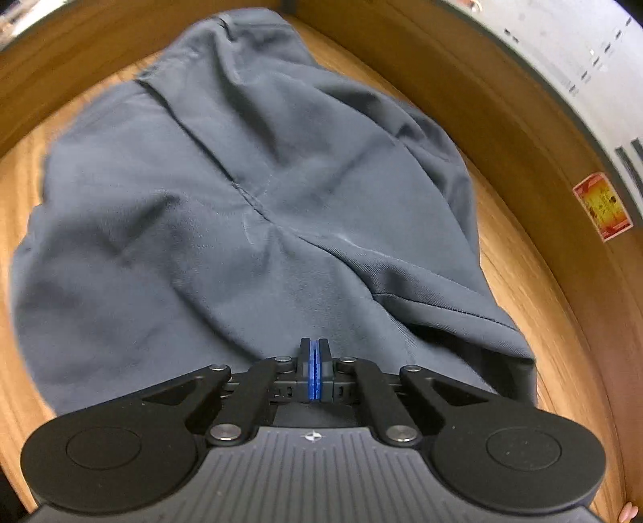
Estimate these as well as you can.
Is it the spot at pixel (273, 299) or the spot at pixel (237, 484) that's farther from the camera?
1: the spot at pixel (273, 299)
2: the spot at pixel (237, 484)
-> 1
How far back from the lens is the spot at pixel (276, 130)?
1: 18.3 centimeters
2: 39.2 centimeters
-> 1
Need depth of the spot at pixel (375, 423) from the camera.
1: 10.6 centimeters
2: 5.8 centimeters
-> 2
If you stretched a string from the spot at pixel (428, 338) straight to the spot at pixel (237, 484), how long would it be?
1: 13.3 centimeters
2: 3.8 centimeters
3: 7.1 centimeters
-> 1
For this image, is the spot at pixel (205, 180) less than 20 centimeters away from the camera?
1: No
2: Yes
-> 2
